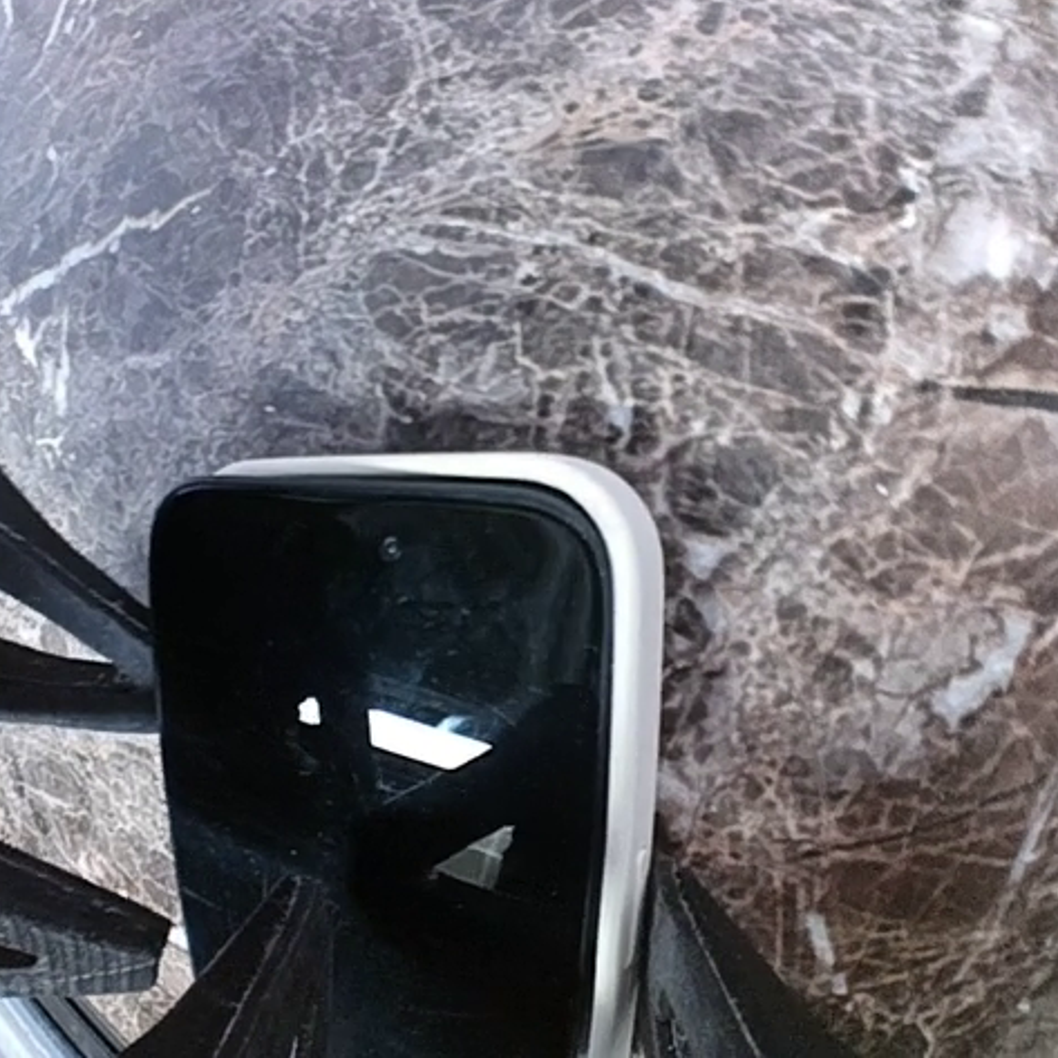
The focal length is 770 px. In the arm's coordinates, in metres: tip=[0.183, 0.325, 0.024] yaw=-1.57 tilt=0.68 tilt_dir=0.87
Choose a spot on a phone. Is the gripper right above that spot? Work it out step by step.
Phone: at (392, 723)
Spot straight below the gripper: (485, 912)
Offset right in the image: about -0.010 m
Offset up in the image: about 0.027 m
Image right, in the arm's axes = (cos(yaw), sin(yaw)) = (cos(-1.57), sin(-1.57)) = (0.001, -1.000)
Image up, in the arm's axes = (-sin(yaw), cos(yaw)) = (1.000, 0.001)
Move = offset right * image right + offset up * image up = -0.010 * (0.001, -1.000) + 0.027 * (1.000, 0.001) = (0.027, 0.010) m
Goal = tip + move = (0.183, 0.325) + (0.027, 0.010) = (0.210, 0.335) m
Distance to move = sqrt(0.027^2 + 0.010^2) = 0.029 m
Lined up (within 0.02 m)? 0.029 >= 0.02, so no
